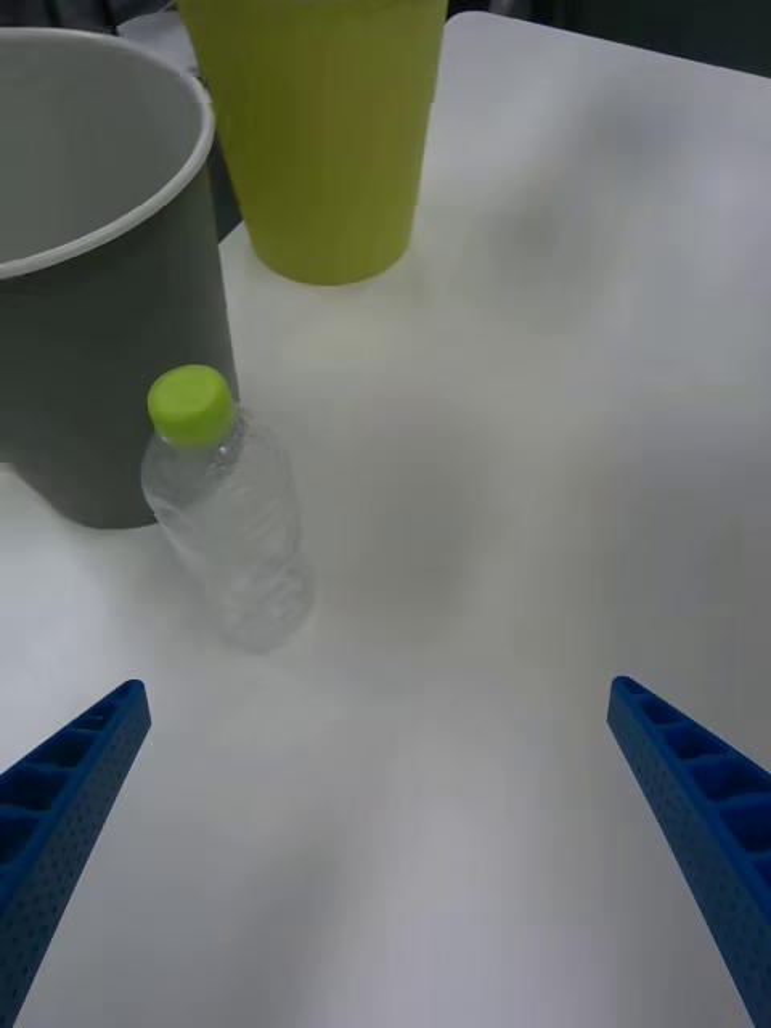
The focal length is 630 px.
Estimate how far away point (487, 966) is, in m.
0.313
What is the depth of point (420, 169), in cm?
54.5
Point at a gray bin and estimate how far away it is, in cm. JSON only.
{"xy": [97, 323], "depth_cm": 28.3}
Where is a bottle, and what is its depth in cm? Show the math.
Position in the image: (233, 522)
Endpoints: (169, 538), (290, 471)
Span in the image = sqrt((290 - 169)^2 + (538 - 471)^2) = 138 px
Physical span ≈ 6.3 cm
Distance from the camera = focal length * physical span / span in the image = 630 * 6.3 / 138 = 28.8 cm
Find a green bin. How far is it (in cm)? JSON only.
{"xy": [322, 146], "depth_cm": 46.2}
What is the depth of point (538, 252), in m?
0.612
